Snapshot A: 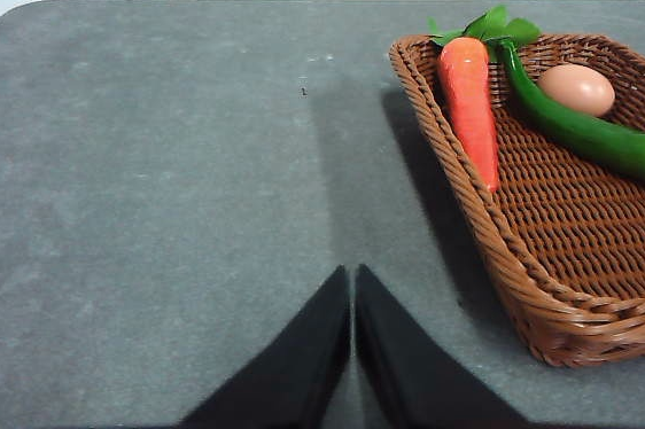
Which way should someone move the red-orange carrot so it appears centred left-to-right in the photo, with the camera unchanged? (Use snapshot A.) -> left
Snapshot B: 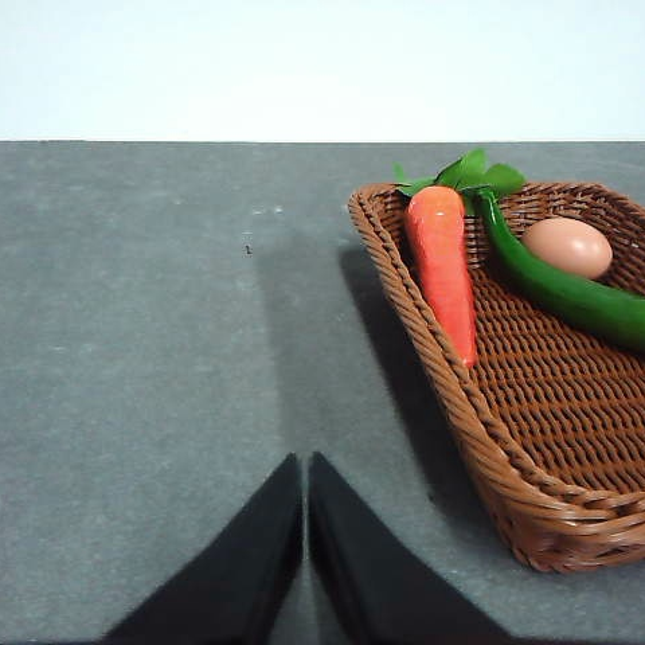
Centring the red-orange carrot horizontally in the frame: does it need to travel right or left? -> left
